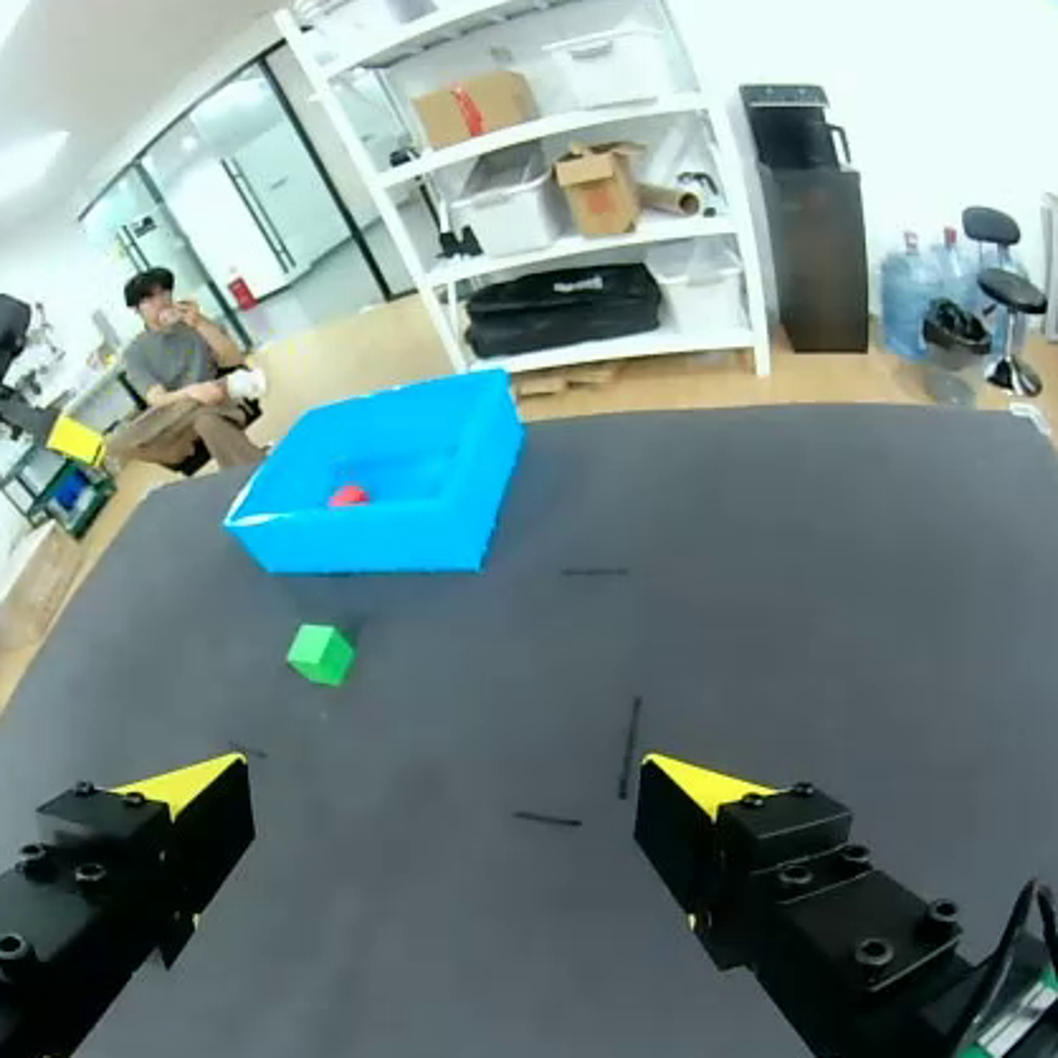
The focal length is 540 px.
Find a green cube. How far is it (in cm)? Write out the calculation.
Position in the image: (320, 654)
Edges: (293, 639), (350, 667)
Size in pixels = √((350 − 293)² + (667 − 639)²) = 64 px
Actual size ≈ 4.5 cm
Depth = focal length × actual size / size in pixels = 540 × 4.5 / 64 = 38.0 cm
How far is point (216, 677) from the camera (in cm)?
42.2
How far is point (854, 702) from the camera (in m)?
0.220
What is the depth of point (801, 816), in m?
0.066
